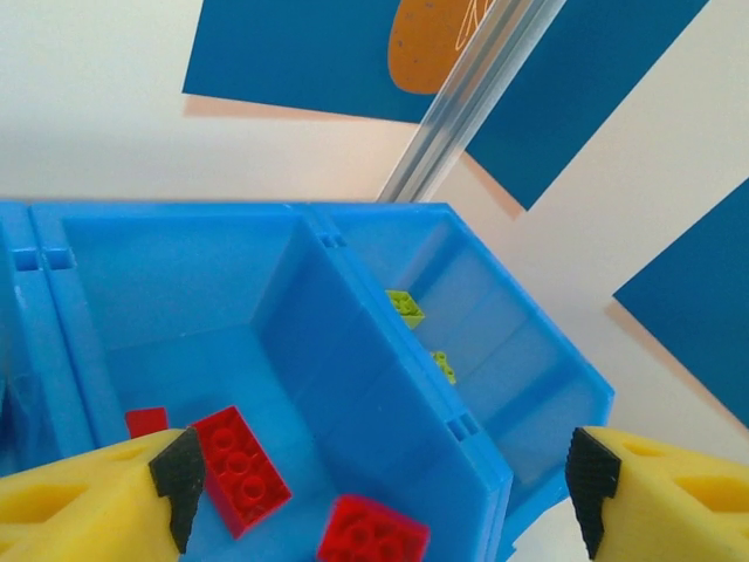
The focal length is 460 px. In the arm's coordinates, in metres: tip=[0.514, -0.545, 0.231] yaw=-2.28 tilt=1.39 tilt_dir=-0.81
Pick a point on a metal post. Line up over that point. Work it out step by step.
Metal post: at (468, 105)
Where the gripper would land: below the picture
Offset right in the picture: about 0.107 m
Offset up in the picture: about 0.419 m
Picture right, in the arm's axes = (cos(yaw), sin(yaw)) = (cos(-2.28), sin(-2.28)) = (-0.651, -0.759)
Picture up, in the arm's axes = (-sin(yaw), cos(yaw)) = (0.759, -0.651)
Move = offset right * picture right + offset up * picture up = 0.107 * (-0.651, -0.759) + 0.419 * (0.759, -0.651) = (0.248, -0.354) m
Goal = tip + move = (0.514, -0.545) + (0.248, -0.354) = (0.762, -0.899) m
Distance to move = sqrt(0.248^2 + (-0.354)^2) = 0.432 m
Already lined up (within 0.02 m)? 0.432 >= 0.02, so no
